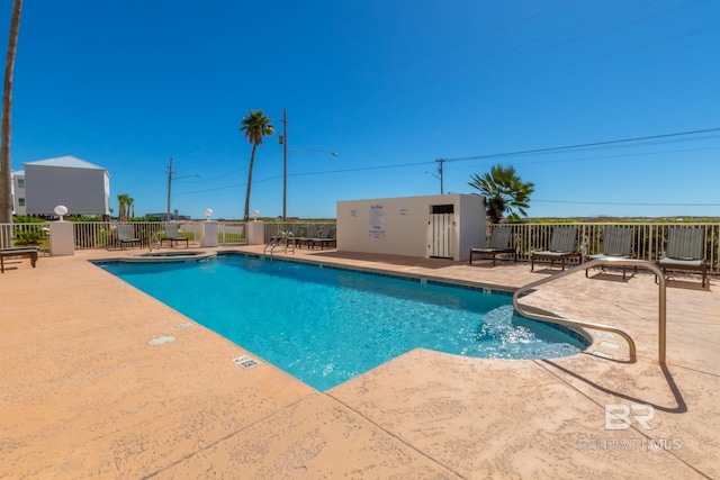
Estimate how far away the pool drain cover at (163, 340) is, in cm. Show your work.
Endpoints: (148, 343), (175, 337)
Physical span ≈ 27.4 cm
Span in pixels = sqrt((175 - 148)^2 + (343 - 337)^2) = 28 px
Focal length ≈ 330 px
Distance = focal length * physical span / span in pixels = 330 * 27.4 / 28 = 322.9 cm
